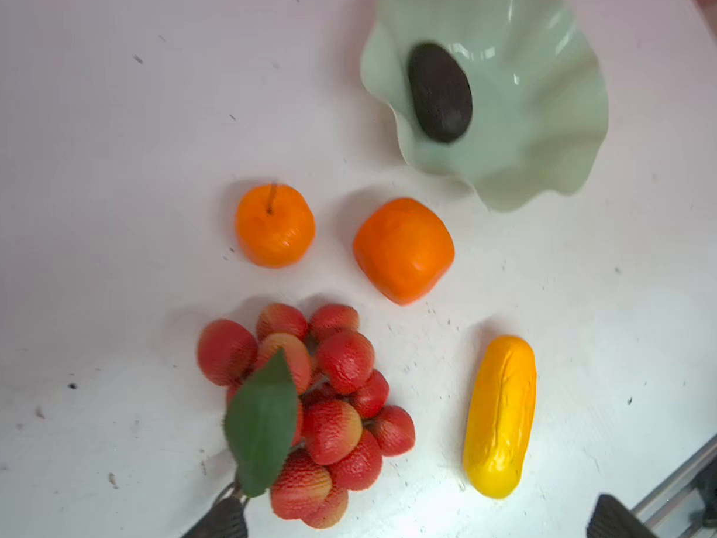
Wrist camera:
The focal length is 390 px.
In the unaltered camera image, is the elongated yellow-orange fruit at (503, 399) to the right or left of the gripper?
Right.

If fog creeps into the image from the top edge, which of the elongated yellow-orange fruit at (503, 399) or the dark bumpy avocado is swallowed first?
The dark bumpy avocado.

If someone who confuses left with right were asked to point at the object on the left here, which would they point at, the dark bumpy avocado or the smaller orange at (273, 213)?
The dark bumpy avocado.

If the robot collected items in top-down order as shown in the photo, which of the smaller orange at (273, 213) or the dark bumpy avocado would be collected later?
The smaller orange.

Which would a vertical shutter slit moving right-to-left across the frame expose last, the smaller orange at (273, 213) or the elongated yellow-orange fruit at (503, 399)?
The smaller orange.

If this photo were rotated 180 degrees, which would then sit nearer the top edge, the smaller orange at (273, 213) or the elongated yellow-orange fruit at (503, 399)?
The elongated yellow-orange fruit.

